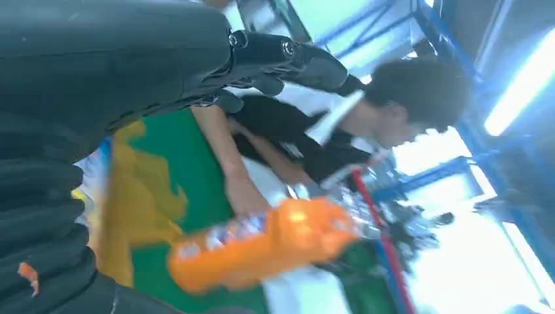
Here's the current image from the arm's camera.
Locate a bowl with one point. There isn't a bowl in this view.
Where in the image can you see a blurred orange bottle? (262,245)
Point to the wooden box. I can't answer that: there isn't a wooden box in the photo.
